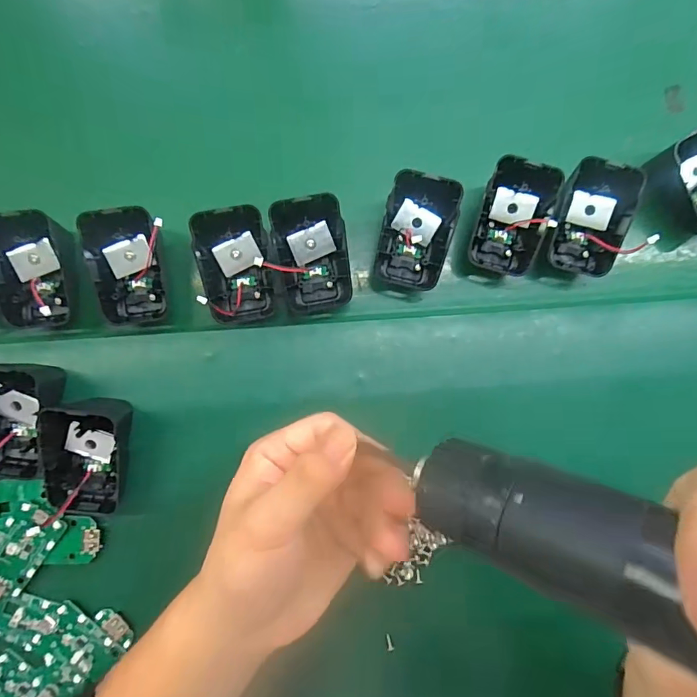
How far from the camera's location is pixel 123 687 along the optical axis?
21.6 centimetres

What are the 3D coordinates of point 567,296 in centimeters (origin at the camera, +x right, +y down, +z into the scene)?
(15.3, -3.6, 31.7)

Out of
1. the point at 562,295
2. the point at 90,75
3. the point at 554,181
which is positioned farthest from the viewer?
the point at 90,75

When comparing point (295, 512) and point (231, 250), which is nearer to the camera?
point (295, 512)

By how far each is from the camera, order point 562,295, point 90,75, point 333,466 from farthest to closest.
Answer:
point 90,75 > point 562,295 > point 333,466

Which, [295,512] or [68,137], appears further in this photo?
[68,137]

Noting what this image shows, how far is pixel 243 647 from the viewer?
211 millimetres

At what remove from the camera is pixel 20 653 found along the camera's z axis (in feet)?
0.95

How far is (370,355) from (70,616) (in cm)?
25.1

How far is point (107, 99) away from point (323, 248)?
3.186ft

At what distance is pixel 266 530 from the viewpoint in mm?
191

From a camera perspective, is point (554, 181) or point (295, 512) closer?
point (295, 512)

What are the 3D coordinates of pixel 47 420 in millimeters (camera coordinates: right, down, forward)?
(-174, 42, 263)

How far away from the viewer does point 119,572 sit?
0.964ft

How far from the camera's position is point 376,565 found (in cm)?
19.8

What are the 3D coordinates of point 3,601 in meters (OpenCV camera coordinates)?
(-0.216, 0.158, 0.285)

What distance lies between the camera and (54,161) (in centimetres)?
94.4

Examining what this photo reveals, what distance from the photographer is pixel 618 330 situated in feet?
1.01

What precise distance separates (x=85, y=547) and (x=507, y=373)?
0.29 m

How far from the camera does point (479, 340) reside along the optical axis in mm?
305

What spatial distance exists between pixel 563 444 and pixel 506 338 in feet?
0.26

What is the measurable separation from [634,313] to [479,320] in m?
0.11

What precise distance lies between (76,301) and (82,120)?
2.900 ft
